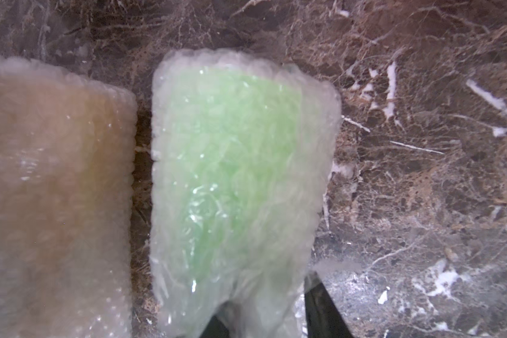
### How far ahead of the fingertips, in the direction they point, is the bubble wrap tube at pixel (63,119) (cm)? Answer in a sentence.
The fingertips would come level with the bubble wrap tube at pixel (63,119) after a forward move of 5cm.

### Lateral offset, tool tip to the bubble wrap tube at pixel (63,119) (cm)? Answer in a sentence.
The left-right offset of the bubble wrap tube at pixel (63,119) with respect to the end effector is 12cm left.

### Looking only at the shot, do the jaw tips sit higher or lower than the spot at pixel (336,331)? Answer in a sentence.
In the shot, the jaw tips appear higher than the spot at pixel (336,331).

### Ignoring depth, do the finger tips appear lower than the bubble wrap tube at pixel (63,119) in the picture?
Yes.

